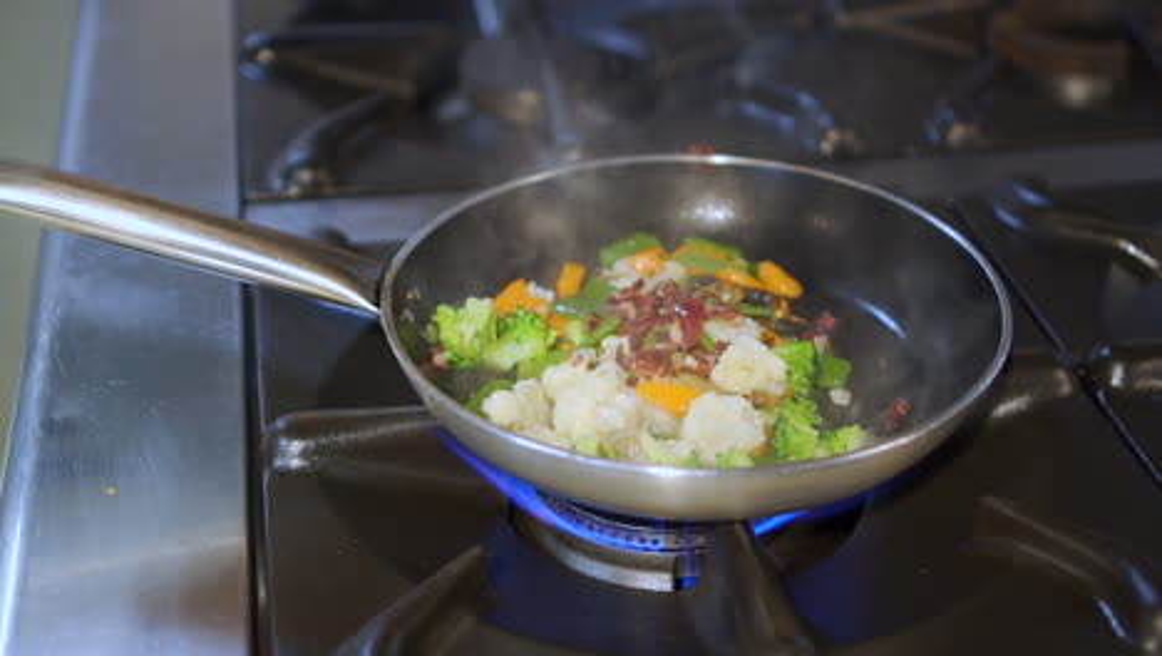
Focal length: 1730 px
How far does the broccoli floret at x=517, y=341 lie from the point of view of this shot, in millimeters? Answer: Approximately 819 millimetres
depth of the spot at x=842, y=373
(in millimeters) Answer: Approximately 830 millimetres
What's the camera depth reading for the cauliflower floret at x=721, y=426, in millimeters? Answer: Approximately 744 millimetres
